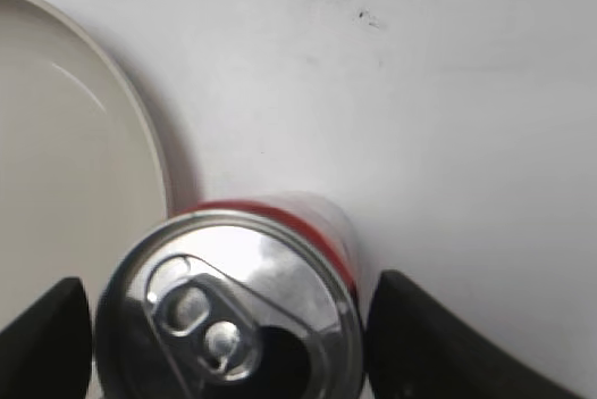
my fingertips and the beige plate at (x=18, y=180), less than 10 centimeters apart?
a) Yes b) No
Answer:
b
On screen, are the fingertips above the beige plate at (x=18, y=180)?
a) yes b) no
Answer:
b
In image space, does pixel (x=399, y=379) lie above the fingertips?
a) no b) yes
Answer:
a
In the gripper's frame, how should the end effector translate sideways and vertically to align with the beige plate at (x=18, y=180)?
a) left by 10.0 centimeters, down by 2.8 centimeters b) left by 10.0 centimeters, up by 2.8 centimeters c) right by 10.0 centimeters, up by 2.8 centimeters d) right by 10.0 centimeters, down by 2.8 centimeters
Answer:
a
